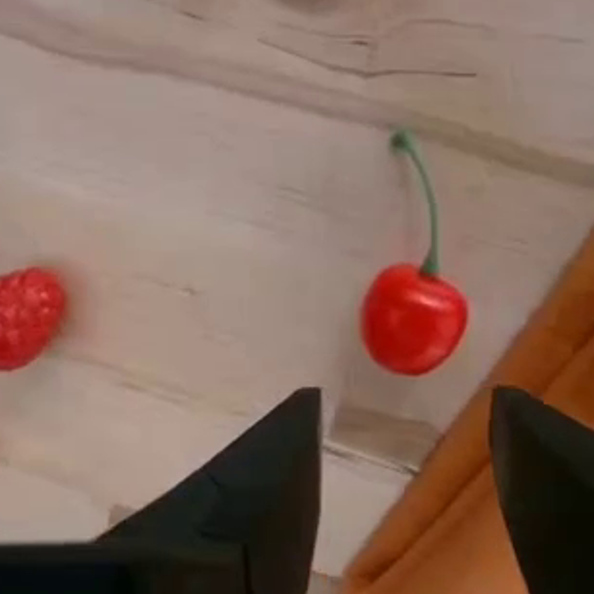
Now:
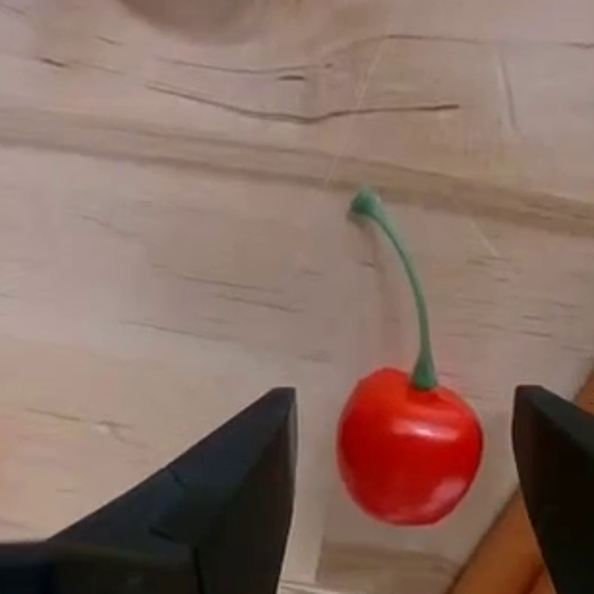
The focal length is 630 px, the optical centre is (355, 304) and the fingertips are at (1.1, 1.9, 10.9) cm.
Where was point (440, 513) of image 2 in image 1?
[432, 364]
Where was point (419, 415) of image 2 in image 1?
[424, 293]
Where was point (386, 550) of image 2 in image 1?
[387, 416]
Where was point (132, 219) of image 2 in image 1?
[231, 135]
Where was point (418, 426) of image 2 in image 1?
[423, 300]
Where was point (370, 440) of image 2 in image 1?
[386, 304]
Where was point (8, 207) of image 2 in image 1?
[142, 118]
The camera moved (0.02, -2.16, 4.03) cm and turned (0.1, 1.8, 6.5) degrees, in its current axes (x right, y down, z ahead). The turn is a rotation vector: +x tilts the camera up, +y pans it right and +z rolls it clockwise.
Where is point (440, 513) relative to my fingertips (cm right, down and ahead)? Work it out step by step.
Match in image 1: (432, 364)
Lens distortion: small
With the camera's turn undone = (432, 364) rotated by (-0.1, -1.8, -6.5) degrees = (418, 357)
Disparity in y = 357 - 513 = -156 px
Pixels from centre = 357 - 304 = 53 px
Depth = (focal length × move down - pixels from centre × move ahead) / disparity = (630 × (-2.16) - 53 × 4.03) / (-156) = (-1360.8 - 213.59) / (-156) = -1574.39 / (-156) = 10.1 cm
Right of the camera = (x - centre x) × depth / focal length = (440 - 355) × 10.1 / 630 = 1.4 cm
Down from the camera = (y - centre y) × depth / focal length = (513 - 304) × 10.1 / 630 = 3.4 cm
Offset = (right, down, depth) - fingertips = (1.4, 3.4, 10.1) - (1.1, 1.9, 10.9) = (0.3, 1.5, -0.8) cm
Between the fingers? maybe
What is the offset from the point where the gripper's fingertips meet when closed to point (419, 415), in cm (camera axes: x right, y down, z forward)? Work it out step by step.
Match in image 1: (424, 293)
Lens distortion: small
With the camera's turn undone = (424, 293) rotated by (-0.1, -1.8, -6.5) degrees = (402, 288)
Disparity in y = 288 - 415 = -127 px
Pixels from centre = 288 - 304 = -16 px
Depth = (focal length × move down - pixels from centre × move ahead) / disparity = (630 × (-2.16) - (-16) × 4.03) / (-127) = (-1360.8 - (-64.48)) / (-127) = -1296.32 / (-127) = 10.2 cm
Right of the camera = (x - centre x) × depth / focal length = (419 - 355) × 10.2 / 630 = 1.0 cm
Down from the camera = (y - centre y) × depth / focal length = (415 - 304) × 10.2 / 630 = 1.8 cm
Offset = (right, down, depth) - fingertips = (1.0, 1.8, 10.2) - (1.1, 1.9, 10.9) = (-0.1, -0.1, -0.7) cm
Between the fingers? yes
